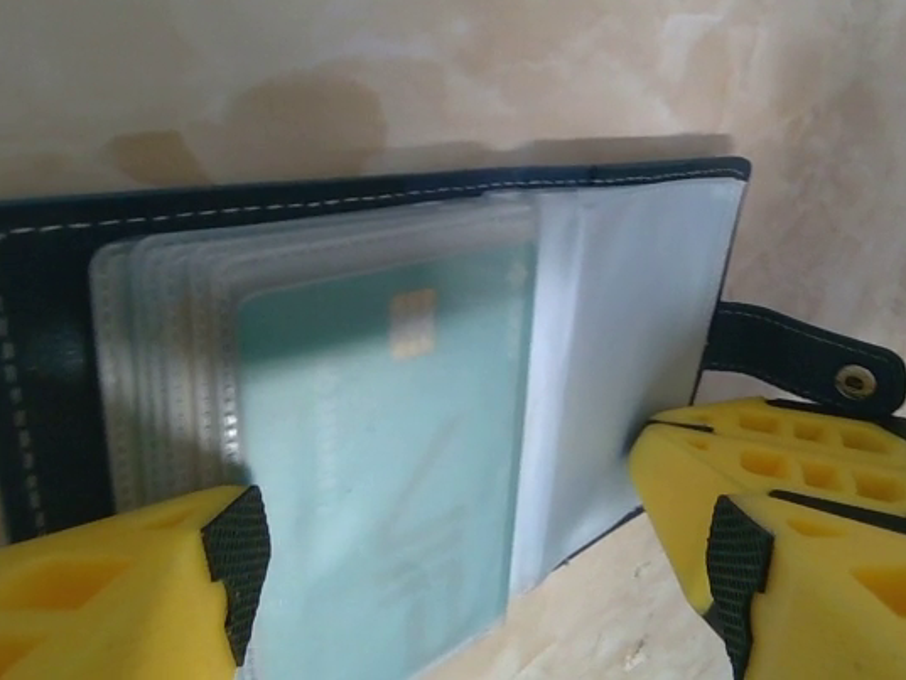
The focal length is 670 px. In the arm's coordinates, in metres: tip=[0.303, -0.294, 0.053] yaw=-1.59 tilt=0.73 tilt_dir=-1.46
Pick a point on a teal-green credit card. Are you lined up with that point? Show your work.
Teal-green credit card: pixel (385, 446)
Spot straight below the gripper: (393, 448)
Offset right in the image ≈ -0.002 m
Offset up in the image ≈ 0.001 m
Image right, in the arm's axes = (cos(yaw), sin(yaw)) = (cos(-1.59), sin(-1.59)) = (-0.019, -1.000)
Image up, in the arm's axes = (-sin(yaw), cos(yaw)) = (1.000, -0.019)
Move = offset right × image right + offset up × image up = -0.002 × (-0.019, -1.000) + 0.001 × (1.000, -0.019) = (0.001, 0.002) m
Target = tip + move = (0.303, -0.294) + (0.001, 0.002) = (0.304, -0.292) m
Length of the move = √(0.001² + 0.002²) = 0.002 m
Lined up (within 0.02 m)? 0.002 < 0.02, so yes
